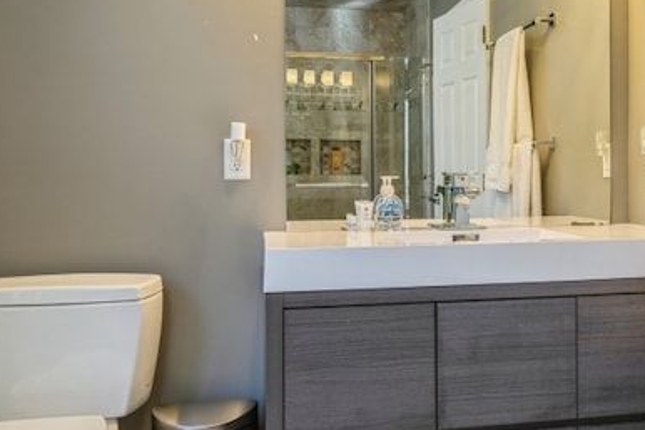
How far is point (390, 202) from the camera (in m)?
2.025
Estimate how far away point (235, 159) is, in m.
1.938
